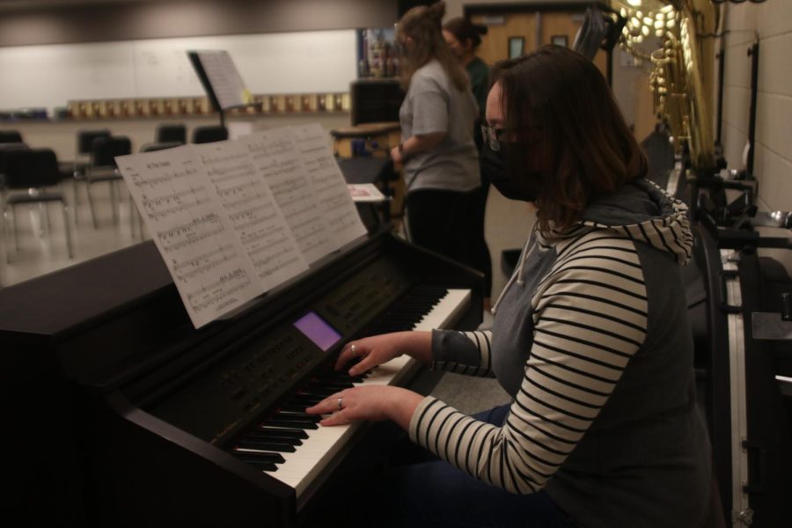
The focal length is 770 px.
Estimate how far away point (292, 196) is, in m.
1.87
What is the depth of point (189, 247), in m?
1.42
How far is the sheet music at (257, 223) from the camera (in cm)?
163.0
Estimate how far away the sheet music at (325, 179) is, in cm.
203.9
